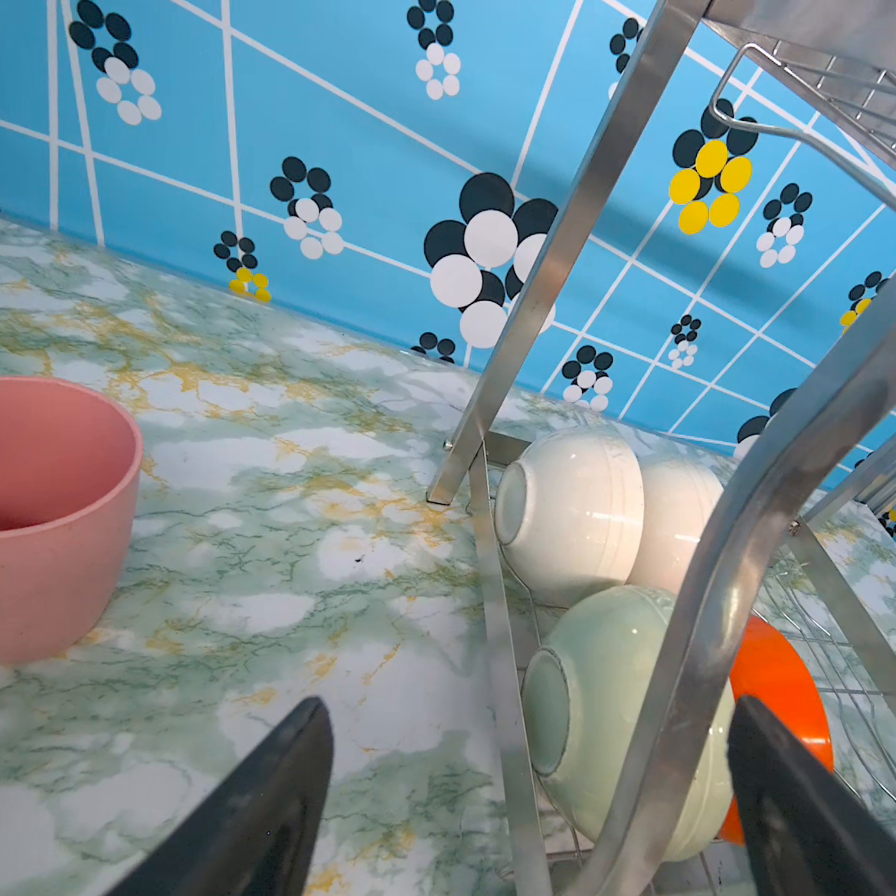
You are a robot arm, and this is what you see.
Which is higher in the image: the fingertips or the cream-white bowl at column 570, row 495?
The cream-white bowl at column 570, row 495
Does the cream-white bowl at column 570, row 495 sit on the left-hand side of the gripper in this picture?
Nope
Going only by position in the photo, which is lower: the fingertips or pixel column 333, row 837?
Pixel column 333, row 837
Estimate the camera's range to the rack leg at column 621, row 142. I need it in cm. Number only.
27.2
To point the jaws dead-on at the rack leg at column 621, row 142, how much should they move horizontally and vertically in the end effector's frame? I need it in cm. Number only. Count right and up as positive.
5.4, 9.4
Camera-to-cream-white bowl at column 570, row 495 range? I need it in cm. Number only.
31.1
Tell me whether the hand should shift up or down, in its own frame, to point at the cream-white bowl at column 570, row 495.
down
